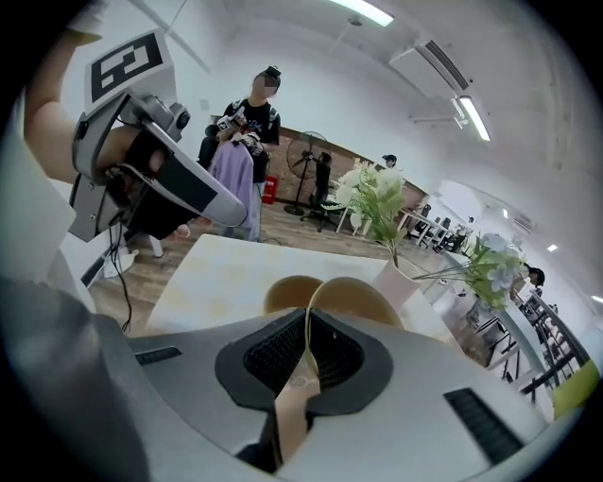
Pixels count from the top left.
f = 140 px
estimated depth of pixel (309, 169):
245 cm
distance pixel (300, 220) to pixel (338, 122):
190 cm
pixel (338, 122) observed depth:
203 cm
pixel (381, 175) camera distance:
25 cm
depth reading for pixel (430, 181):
277 cm
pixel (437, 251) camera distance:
350 cm
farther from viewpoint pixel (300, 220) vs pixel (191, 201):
pixel (300, 220)
